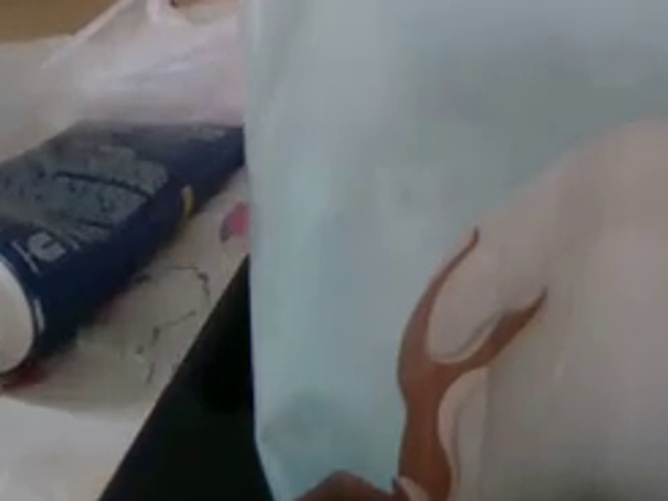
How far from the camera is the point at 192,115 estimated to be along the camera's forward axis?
1.387 ft

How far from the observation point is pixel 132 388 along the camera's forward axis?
293mm

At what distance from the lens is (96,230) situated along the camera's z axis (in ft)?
1.076

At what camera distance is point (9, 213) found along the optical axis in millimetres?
320

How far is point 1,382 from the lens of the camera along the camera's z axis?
0.304 m

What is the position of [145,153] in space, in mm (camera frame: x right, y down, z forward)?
(-76, -41, 384)

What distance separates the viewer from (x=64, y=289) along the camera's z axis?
12.07 inches

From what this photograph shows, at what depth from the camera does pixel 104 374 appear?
30.3 cm

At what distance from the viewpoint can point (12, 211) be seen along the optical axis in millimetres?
320

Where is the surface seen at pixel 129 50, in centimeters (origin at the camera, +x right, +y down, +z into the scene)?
(-9.8, -9.8, 45.0)

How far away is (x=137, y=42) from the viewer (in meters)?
0.451
